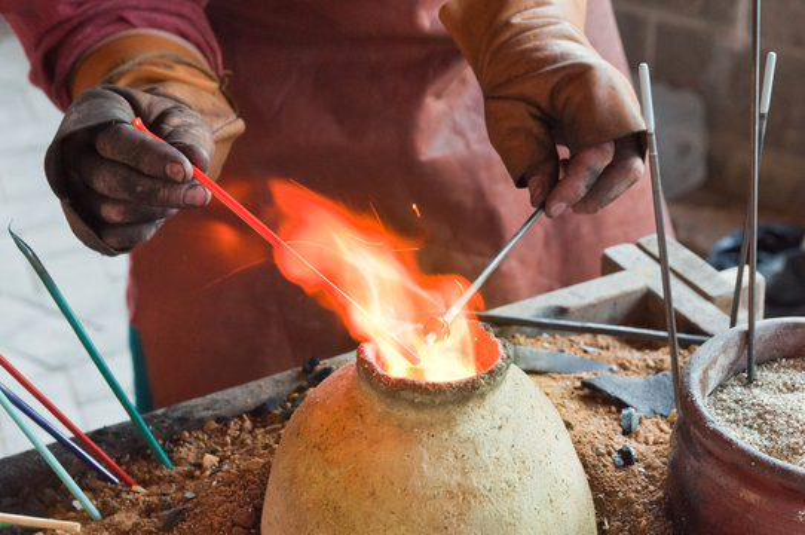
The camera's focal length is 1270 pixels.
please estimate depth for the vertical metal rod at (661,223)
91.7cm
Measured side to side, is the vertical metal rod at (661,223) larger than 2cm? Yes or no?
no
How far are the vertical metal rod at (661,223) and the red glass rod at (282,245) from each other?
27.7cm
